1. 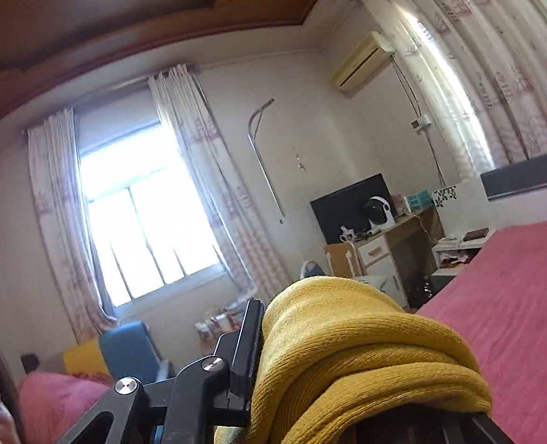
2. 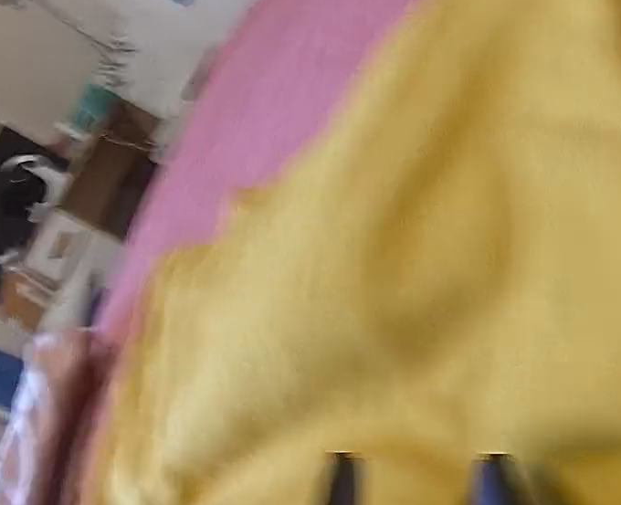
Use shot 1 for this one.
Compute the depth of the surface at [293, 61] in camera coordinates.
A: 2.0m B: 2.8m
B
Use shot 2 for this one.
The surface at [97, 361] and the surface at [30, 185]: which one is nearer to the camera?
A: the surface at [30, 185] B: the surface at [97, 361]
B
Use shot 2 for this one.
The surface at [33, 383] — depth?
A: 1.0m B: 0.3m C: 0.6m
C
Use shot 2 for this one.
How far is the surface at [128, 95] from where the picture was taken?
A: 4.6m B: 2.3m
B
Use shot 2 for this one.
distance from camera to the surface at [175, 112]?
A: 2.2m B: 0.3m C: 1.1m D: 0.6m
A
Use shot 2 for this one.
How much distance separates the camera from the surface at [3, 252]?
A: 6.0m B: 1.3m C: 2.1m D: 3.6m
C
